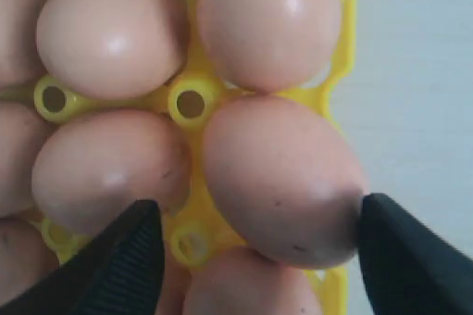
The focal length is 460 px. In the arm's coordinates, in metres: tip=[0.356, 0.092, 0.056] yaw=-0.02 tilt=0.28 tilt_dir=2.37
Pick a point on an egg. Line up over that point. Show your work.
Egg: at (270, 7)
Where the gripper would land: (260, 231)
Error right in the image: about 0.000 m
Error up in the image: about 0.059 m
Image right, in the arm's axes = (cos(yaw), sin(yaw)) = (cos(-0.02), sin(-0.02)) = (1.000, -0.020)
Image up, in the arm's axes = (-sin(yaw), cos(yaw)) = (0.020, 1.000)
Move = error right * image right + error up * image up = 0.000 * (1.000, -0.020) + 0.059 * (0.020, 1.000) = (0.001, 0.059) m
Target = tip + move = (0.356, 0.092) + (0.001, 0.059) = (0.357, 0.151) m
Distance to move = sqrt(0.001^2 + 0.059^2) = 0.059 m
Lined up before the move (within 0.02 m)? 0.059 >= 0.02, so no
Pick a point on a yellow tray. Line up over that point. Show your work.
Yellow tray: at (196, 233)
Where the gripper would land: (260, 231)
Error right in the image: about -0.026 m
Error up in the image: about -0.015 m
Image right, in the arm's axes = (cos(yaw), sin(yaw)) = (cos(-0.02), sin(-0.02)) = (1.000, -0.020)
Image up, in the arm's axes = (-sin(yaw), cos(yaw)) = (0.020, 1.000)
Move = error right * image right + error up * image up = -0.026 * (1.000, -0.020) + (-0.015) * (0.020, 1.000) = (-0.026, -0.014) m
Target = tip + move = (0.356, 0.092) + (-0.026, -0.014) = (0.330, 0.078) m
Distance to move = sqrt((-0.026)^2 + (-0.014)^2) = 0.030 m
Lined up before the move (within 0.02 m)? 0.030 >= 0.02, so no
